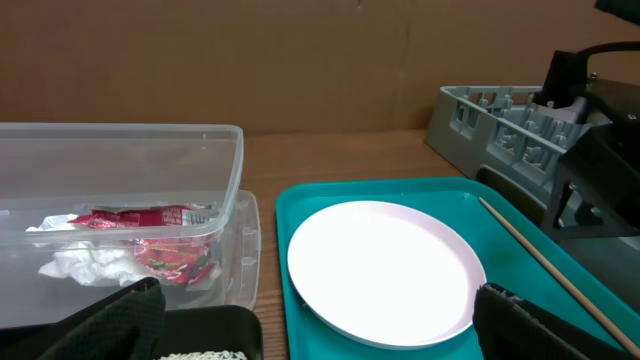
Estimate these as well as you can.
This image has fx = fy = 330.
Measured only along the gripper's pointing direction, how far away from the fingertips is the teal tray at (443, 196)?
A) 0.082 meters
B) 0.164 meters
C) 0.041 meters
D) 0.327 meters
D) 0.327 meters
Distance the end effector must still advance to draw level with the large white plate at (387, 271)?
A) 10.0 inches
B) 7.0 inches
B) 7.0 inches
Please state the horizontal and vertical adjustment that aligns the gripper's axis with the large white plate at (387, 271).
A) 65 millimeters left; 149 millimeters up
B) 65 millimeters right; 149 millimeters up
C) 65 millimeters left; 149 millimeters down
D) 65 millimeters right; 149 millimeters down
D) 65 millimeters right; 149 millimeters down
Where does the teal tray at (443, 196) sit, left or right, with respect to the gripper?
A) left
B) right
B) right
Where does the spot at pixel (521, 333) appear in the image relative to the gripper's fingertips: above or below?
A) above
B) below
B) below
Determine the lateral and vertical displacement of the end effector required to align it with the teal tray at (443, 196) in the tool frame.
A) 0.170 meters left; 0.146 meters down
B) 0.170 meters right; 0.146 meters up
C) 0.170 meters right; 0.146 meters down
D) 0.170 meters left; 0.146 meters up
C) 0.170 meters right; 0.146 meters down
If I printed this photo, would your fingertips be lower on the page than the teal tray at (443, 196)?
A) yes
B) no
A) yes
